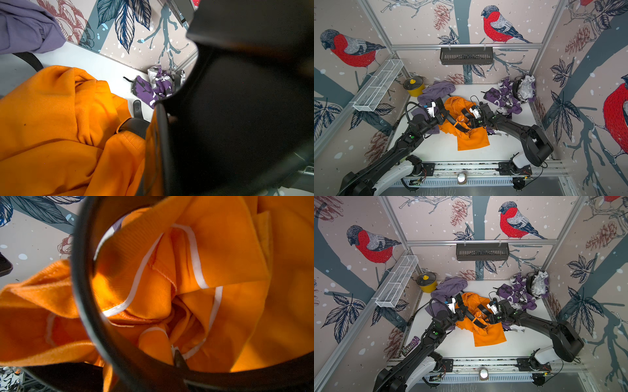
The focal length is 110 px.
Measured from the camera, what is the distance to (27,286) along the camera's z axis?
0.068 metres

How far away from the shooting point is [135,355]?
0.070 meters

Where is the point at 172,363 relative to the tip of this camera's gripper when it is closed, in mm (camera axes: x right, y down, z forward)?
(12, -1, -12)

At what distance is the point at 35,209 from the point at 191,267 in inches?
24.77

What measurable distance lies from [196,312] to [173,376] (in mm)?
80

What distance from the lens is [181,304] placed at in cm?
13.5

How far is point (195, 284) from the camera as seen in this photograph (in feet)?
0.385

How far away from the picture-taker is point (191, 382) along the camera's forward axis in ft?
0.207

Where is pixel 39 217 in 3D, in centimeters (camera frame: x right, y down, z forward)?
(-45.1, -27.3, 42.3)

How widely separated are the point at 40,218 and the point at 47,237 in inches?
2.52

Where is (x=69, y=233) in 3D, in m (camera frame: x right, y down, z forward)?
(-0.395, -0.252, 0.499)

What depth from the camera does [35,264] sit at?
1.581ft

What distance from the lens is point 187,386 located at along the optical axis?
6.1 cm

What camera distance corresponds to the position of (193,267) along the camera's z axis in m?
0.112

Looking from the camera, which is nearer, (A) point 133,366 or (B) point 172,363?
(A) point 133,366

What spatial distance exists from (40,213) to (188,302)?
25.03 inches

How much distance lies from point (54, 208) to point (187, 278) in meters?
0.620

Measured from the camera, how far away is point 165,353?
90 mm

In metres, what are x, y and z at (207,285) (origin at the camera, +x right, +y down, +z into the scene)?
(0.052, -0.007, 0.112)

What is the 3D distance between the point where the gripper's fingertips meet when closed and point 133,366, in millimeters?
43

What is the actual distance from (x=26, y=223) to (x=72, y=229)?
0.139 meters

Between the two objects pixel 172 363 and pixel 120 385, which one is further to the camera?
pixel 172 363
